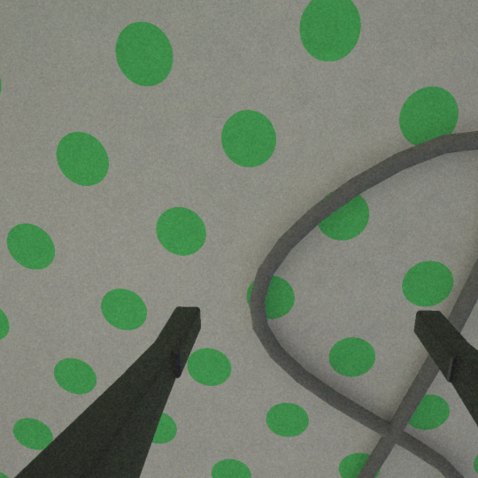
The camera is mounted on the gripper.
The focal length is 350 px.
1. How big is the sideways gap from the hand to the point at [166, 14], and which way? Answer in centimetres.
Just about 4.8 cm to the left.
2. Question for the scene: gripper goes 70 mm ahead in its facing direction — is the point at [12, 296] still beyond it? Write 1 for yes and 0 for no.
0
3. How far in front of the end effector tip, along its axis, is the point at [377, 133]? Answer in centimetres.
2.4 cm forward.
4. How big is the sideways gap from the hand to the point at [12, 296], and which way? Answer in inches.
Probably 5.0 in to the left.
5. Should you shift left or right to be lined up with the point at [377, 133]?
It's right for the point at [377, 133].
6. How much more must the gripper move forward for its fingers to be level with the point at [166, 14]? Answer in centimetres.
About 2.6 cm along the axis.
